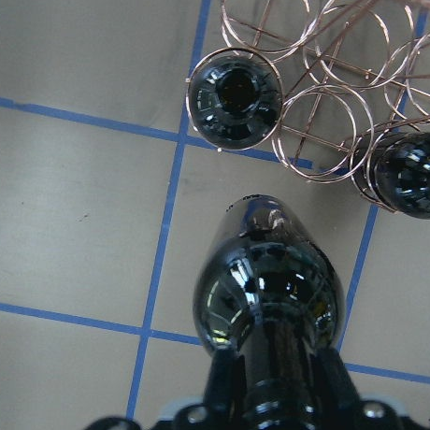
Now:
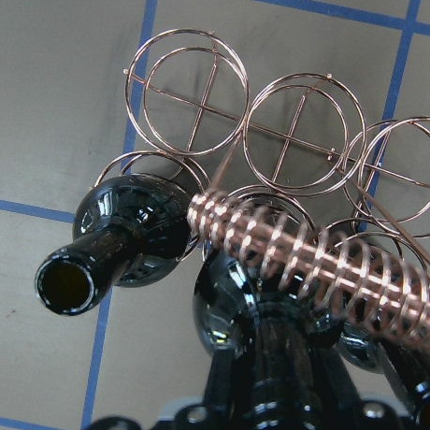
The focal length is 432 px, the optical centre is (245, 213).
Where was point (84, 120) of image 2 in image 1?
[155, 41]
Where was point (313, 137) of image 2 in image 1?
[352, 61]
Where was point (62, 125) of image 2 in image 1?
[135, 46]
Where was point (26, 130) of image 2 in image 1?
[103, 50]
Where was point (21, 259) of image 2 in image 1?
[95, 167]
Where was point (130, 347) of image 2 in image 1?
[190, 247]
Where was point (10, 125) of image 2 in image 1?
[89, 45]
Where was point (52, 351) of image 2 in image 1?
[120, 252]
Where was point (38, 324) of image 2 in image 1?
[108, 227]
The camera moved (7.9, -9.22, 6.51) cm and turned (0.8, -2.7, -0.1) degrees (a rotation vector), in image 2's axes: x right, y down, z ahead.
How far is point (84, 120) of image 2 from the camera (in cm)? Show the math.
Same point in image 1: (155, 41)
Lens distortion: small
With the camera's turn undone = (155, 41) rotated by (-0.8, 2.7, 0.1) degrees = (177, 49)
Parallax in x = 177 − 84 = 93 px
Pixels from centre = 177 − 245 = -68 px
Depth = (focal length × move right − pixels from centre × move ahead) / parallax = (432 × 7.9 − (-68) × 6.51) / 93 = (3412.8 − (-442.68)) / 93 = 3855.48 / 93 = 41.5 cm
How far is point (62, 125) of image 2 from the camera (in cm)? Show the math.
Same point in image 1: (135, 46)
Lens distortion: small
With the camera's turn undone = (135, 46) rotated by (-0.8, 2.7, 0.1) degrees = (157, 54)
Parallax in x = 157 − 62 = 95 px
Pixels from centre = 157 − 245 = -88 px
Depth = (focal length × move right − pixels from centre × move ahead) / parallax = (432 × 7.9 − (-88) × 6.51) / 95 = (3412.8 − (-572.88)) / 95 = 3985.68 / 95 = 42.0 cm
